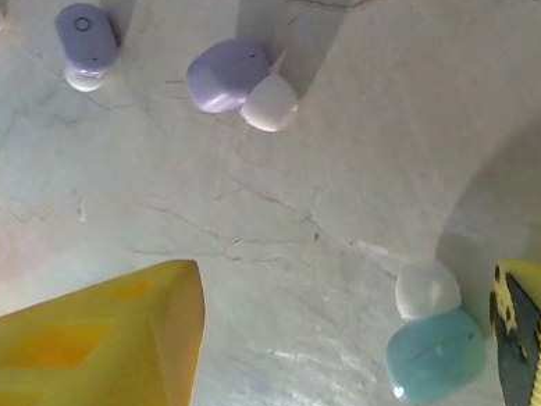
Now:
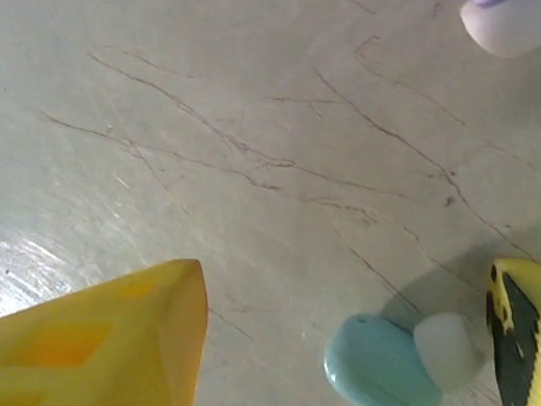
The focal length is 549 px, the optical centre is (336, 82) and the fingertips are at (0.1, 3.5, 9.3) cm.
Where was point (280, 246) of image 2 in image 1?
[256, 301]
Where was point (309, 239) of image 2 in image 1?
[267, 290]
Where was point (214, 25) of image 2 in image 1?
[178, 162]
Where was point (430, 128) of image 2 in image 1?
[287, 189]
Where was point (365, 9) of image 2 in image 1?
[230, 125]
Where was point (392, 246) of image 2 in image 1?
[305, 280]
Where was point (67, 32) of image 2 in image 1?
[125, 192]
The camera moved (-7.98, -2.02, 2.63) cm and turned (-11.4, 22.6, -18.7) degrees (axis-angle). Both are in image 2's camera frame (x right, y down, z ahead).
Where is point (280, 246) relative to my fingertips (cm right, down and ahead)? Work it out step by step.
In image 1: (256, 301)
Lens distortion: small
Without the rotation = (256, 301) rotated by (11.4, -22.6, 18.7) degrees = (-37, 130)
Shift in x = -37 - 280 = -317 px
Pixels from centre = -37 - 336 = -373 px
Depth = (focal length * move right - pixels from centre * move ahead) / shift = (549 * (-7.98) - (-373) * 2.63) / (-317) = (-4381.02 - (-980.99)) / (-317) = -3400.03 / (-317) = 10.7 cm
Right of the camera = (x - centre x) * depth / focal length = (280 - 336) * 10.7 / 549 = -1.1 cm
Down from the camera = (y - centre y) * depth / focal length = (246 - 82) * 10.7 / 549 = 3.2 cm
From the fingertips = (right, down, depth) - fingertips = (-1.1, 3.2, 10.7) - (0.1, 3.5, 9.3) = (-1.2, -0.3, 1.4) cm
Between the fingers? maybe
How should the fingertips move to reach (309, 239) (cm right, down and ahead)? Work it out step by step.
In image 1: (267, 290)
Lens distortion: small
Without the rotation = (267, 290) rotated by (11.4, -22.6, 18.7) degrees = (-20, 122)
Shift in x = -20 - 309 = -329 px
Pixels from centre = -20 - 336 = -356 px
Depth = (focal length * move right - pixels from centre * move ahead) / shift = (549 * (-7.98) - (-356) * 2.63) / (-329) = (-4381.02 - (-936.28)) / (-329) = -3444.74 / (-329) = 10.5 cm
Right of the camera = (x - centre x) * depth / focal length = (309 - 336) * 10.5 / 549 = -0.5 cm
Down from the camera = (y - centre y) * depth / focal length = (239 - 82) * 10.5 / 549 = 3.0 cm
From the fingertips = (right, down, depth) - fingertips = (-0.5, 3.0, 10.5) - (0.1, 3.5, 9.3) = (-0.6, -0.5, 1.2) cm
Between the fingers? maybe
